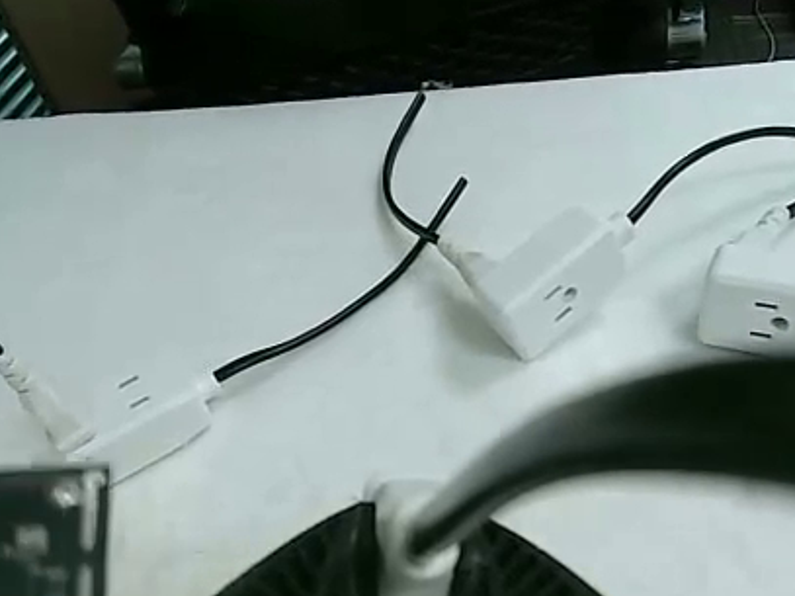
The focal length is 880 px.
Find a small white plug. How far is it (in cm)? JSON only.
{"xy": [536, 294], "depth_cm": 28.0}
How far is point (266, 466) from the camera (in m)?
0.286
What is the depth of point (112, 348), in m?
0.334
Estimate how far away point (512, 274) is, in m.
0.285
